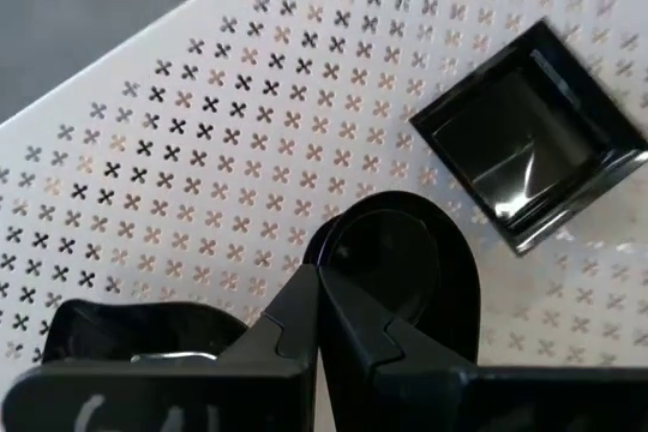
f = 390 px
**Question:** Is the square black mini plate @ (526, 130) more than 100 millimetres wide, edge to edge? Return a boolean.
**Answer:** false

**Question:** Depth reading at the square black mini plate @ (526, 130)? Roughly is fine. Don't use digits.
**Answer:** one hundred forty-six millimetres

